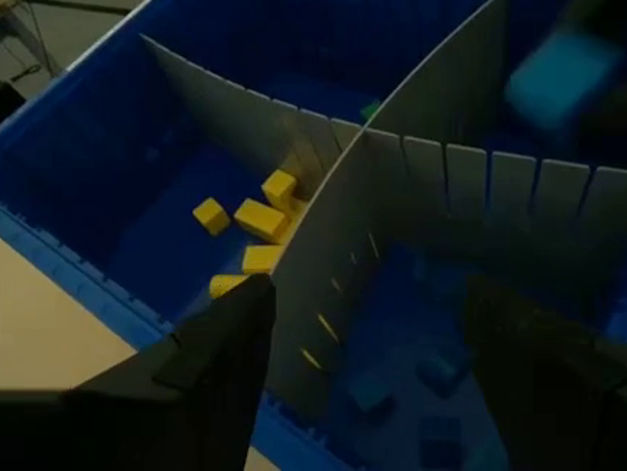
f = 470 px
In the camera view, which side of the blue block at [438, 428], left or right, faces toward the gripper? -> Left
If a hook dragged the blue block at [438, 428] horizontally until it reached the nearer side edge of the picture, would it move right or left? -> Right
